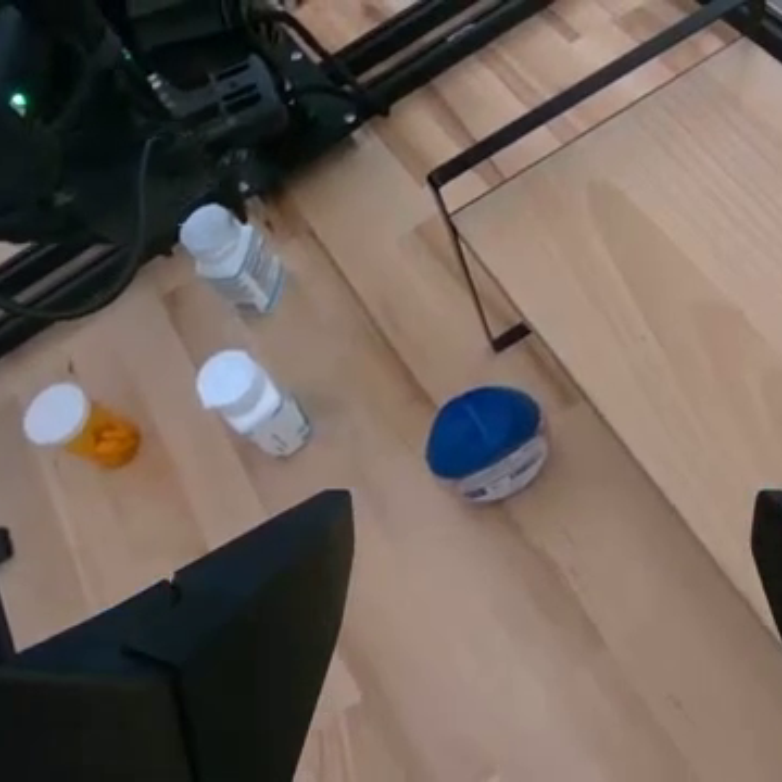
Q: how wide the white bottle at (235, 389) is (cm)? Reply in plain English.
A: Measured across, the white bottle at (235, 389) comes to 3.8 cm.
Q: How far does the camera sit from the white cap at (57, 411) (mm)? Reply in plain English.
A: The white cap at (57, 411) lies at roughly 479 mm from the camera.
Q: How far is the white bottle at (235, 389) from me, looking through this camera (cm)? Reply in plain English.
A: The estimated depth of the white bottle at (235, 389) from the camera is 43.6 cm.
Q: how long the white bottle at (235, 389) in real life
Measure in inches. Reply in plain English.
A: The longest measurement of the white bottle at (235, 389) is around 3.5 in.
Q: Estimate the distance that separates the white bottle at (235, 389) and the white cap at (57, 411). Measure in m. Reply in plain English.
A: The white cap at (57, 411) lies at a distance from the white bottle at (235, 389) of about 0.145 m.
